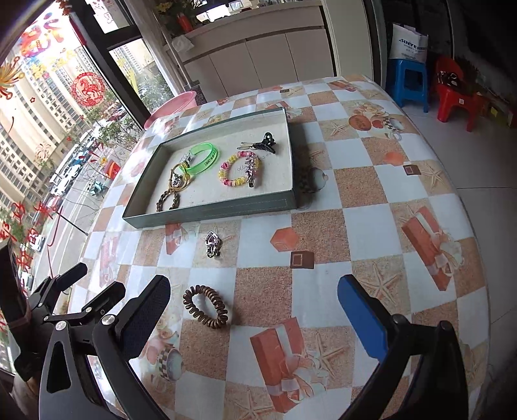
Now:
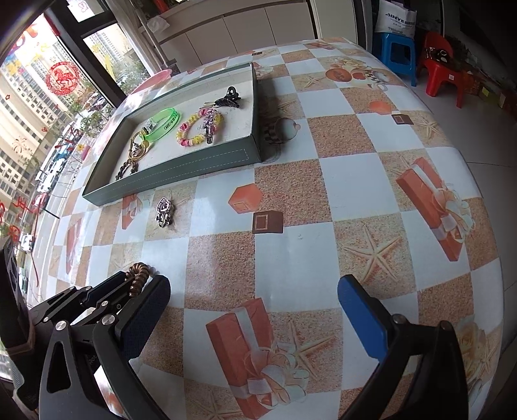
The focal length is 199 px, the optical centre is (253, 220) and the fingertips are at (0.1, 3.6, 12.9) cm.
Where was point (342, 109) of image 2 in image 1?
[362, 161]
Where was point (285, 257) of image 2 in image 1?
[315, 287]
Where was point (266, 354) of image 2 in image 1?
[297, 359]
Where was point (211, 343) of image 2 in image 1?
[254, 352]
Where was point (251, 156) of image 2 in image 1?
[289, 204]
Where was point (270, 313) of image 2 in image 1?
[302, 328]
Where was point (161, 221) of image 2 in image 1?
[210, 252]
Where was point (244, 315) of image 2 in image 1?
[282, 330]
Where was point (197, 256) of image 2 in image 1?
[244, 284]
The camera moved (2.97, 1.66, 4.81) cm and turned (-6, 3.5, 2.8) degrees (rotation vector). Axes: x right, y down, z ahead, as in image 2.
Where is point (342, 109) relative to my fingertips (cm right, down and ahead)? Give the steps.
In image 1: (362, 161)
Lens distortion: too large to triangulate
Depth by eye: about 19.8 cm
Right of the camera: about 11.0 cm
Down from the camera: about -13.7 cm
Offset = (right, down, depth) - fingertips = (11.0, -13.7, 19.8) - (0.1, 3.6, 12.9) = (10.9, -17.3, 6.9) cm
If I closed now, would that point be between the fingertips? no
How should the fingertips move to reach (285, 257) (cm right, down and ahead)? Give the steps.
In image 1: (315, 287)
Lens distortion: too large to triangulate
Depth by eye: about 14.9 cm
Right of the camera = (x - centre x) * depth / focal length = (285 - 253) * 14.9 / 199 = 2.4 cm
Down from the camera = (y - centre y) * depth / focal length = (257 - 220) * 14.9 / 199 = 2.8 cm
Offset = (right, down, depth) - fingertips = (2.4, 2.8, 14.9) - (0.1, 3.6, 12.9) = (2.3, -0.8, 2.0) cm
If I closed now, would that point be between the fingertips? no
